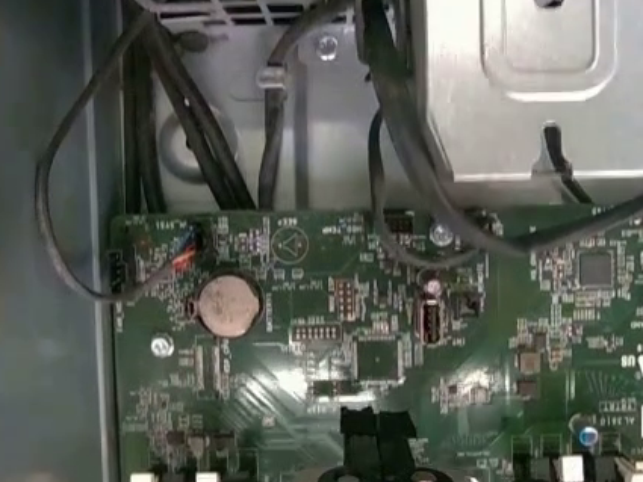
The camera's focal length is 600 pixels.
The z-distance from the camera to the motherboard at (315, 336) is 8 inches.
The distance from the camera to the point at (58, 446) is 7 inches.
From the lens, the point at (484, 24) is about 4 inches away.
